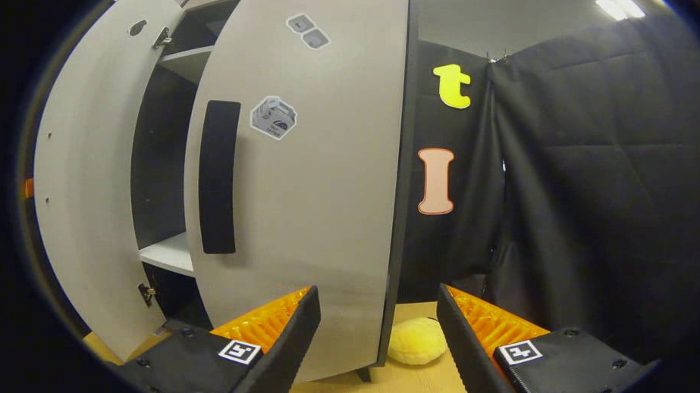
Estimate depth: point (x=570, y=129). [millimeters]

571 millimeters.

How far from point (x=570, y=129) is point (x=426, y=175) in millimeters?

681 millimeters.

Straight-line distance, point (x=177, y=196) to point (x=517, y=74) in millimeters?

1453 millimeters.

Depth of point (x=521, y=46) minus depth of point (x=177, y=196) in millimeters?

376 millimeters.

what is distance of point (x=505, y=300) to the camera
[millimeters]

846 millimeters.

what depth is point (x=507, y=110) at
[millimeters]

936 millimeters.

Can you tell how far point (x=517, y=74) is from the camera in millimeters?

830 millimeters.

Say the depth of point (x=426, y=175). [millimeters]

1063 millimeters.

